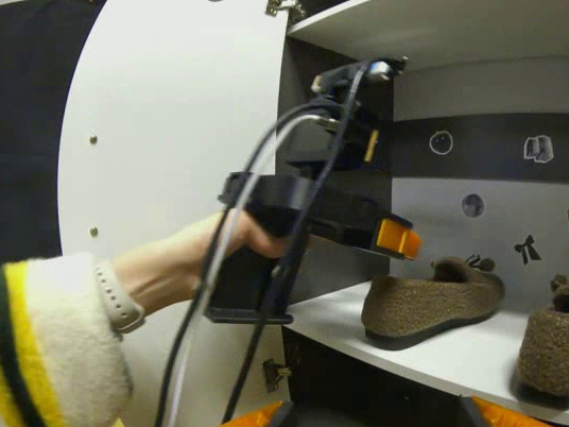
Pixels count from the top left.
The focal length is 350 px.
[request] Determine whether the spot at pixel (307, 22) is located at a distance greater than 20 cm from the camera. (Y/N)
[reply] Y
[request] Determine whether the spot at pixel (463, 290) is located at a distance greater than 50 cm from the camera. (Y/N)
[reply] N
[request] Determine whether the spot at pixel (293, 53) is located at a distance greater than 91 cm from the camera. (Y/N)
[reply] N
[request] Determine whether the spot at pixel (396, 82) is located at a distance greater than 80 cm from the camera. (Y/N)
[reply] N
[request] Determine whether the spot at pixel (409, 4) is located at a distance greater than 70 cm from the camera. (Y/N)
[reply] N
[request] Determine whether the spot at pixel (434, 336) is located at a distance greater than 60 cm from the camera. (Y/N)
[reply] N
